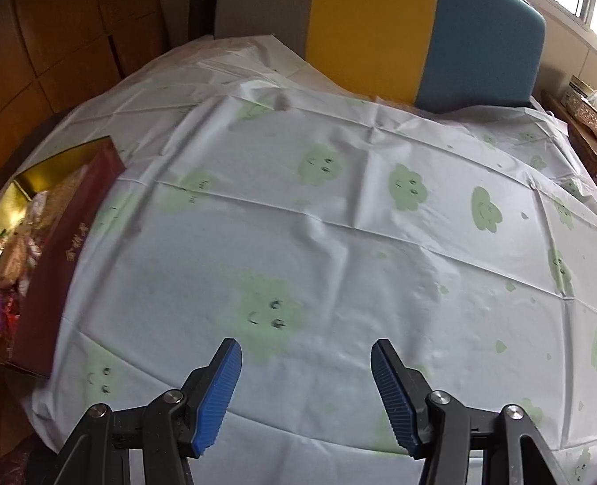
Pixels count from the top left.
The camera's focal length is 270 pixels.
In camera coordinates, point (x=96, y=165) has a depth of 228 millimetres.
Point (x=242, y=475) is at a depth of 122 millimetres.
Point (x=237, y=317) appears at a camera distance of 186 millimetres.
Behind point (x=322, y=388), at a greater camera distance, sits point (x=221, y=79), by 279 millimetres.
